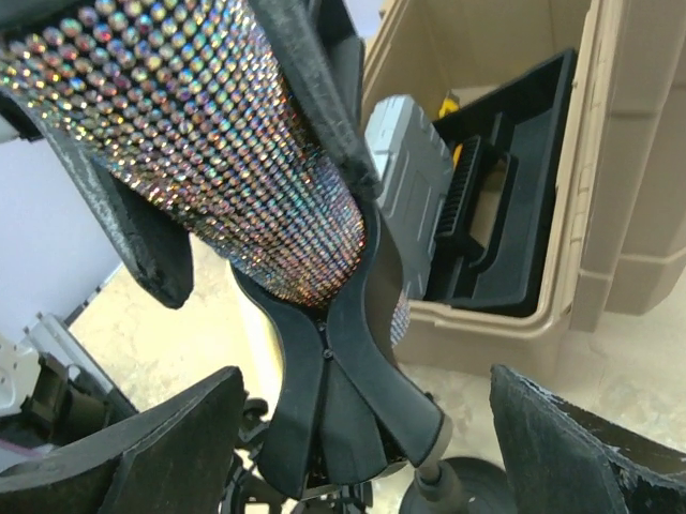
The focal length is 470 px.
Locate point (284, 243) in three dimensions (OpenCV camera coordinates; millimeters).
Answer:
(-14, -3, 115)

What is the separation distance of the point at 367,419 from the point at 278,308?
4.2 centimetres

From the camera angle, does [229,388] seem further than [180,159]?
Yes

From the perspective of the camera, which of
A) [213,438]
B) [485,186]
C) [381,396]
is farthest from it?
[485,186]

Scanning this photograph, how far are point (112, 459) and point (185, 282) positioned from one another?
47mm

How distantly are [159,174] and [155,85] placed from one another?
0.058 feet

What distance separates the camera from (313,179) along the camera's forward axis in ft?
0.35

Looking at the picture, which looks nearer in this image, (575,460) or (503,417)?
(575,460)

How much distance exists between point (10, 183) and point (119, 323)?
0.28 meters

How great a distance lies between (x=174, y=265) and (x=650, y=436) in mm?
91

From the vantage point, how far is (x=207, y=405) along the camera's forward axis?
0.348 ft

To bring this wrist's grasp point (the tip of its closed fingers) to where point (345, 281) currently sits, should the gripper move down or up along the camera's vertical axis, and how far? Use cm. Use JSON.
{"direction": "up", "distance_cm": 2.1}

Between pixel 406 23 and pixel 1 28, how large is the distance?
51.9 cm

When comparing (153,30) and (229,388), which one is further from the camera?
(229,388)

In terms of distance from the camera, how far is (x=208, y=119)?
8.2 centimetres

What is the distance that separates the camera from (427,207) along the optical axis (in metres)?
0.44

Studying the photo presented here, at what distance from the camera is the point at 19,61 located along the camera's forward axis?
6.9cm

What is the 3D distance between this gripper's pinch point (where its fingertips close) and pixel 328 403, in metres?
0.02

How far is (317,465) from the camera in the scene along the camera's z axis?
0.449ft

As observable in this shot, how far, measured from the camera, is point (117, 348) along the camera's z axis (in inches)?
25.17

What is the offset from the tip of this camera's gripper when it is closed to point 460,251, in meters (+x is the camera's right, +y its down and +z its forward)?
(0.100, -0.033, 0.266)

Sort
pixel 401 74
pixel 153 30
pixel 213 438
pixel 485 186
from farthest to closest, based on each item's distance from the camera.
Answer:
pixel 401 74 → pixel 485 186 → pixel 213 438 → pixel 153 30

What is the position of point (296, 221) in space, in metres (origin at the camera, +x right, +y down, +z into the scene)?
(-0.011, -0.008, 0.111)

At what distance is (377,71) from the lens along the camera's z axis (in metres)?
0.47

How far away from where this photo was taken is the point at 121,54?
0.07m

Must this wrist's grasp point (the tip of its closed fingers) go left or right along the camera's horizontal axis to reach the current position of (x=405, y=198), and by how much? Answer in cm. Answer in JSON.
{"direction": "right", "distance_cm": 5.1}

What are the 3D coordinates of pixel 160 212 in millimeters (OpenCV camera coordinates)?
(-37, -9, 98)
